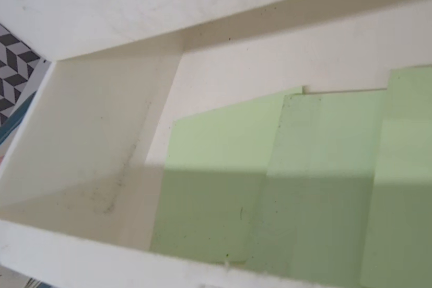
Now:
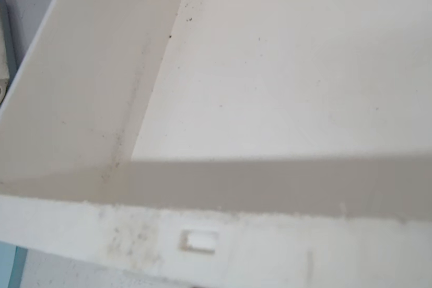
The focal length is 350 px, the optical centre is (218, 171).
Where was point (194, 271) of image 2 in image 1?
moved
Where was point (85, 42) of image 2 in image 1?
out of view
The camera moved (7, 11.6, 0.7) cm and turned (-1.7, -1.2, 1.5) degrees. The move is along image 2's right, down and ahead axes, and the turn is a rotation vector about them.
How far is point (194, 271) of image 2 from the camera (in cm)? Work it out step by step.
Match in image 1: it moved, so can't triangulate
Depth ≈ 6.2 cm
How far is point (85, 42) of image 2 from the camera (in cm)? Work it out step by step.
Match in image 1: out of view, so can't triangulate
Depth ≈ 15.6 cm
